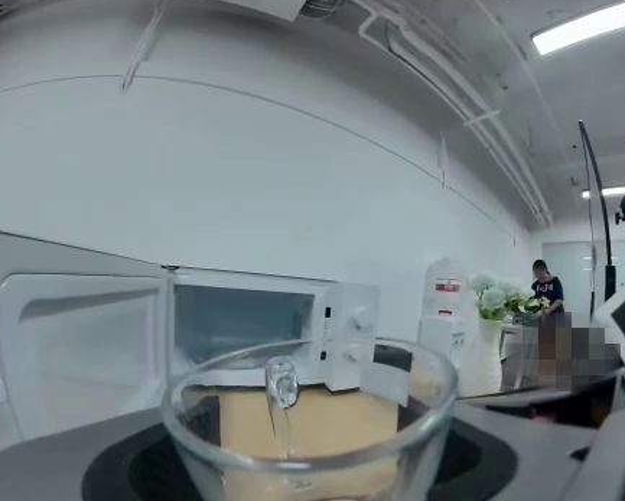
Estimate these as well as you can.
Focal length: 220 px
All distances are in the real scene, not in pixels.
est. distance the spot at <136, 338> to the spot at <458, 181>: 9.6 feet
measured depth of the spot at <443, 272>: 5.4 feet
viewer distance to the spot at <374, 103>: 5.9 feet
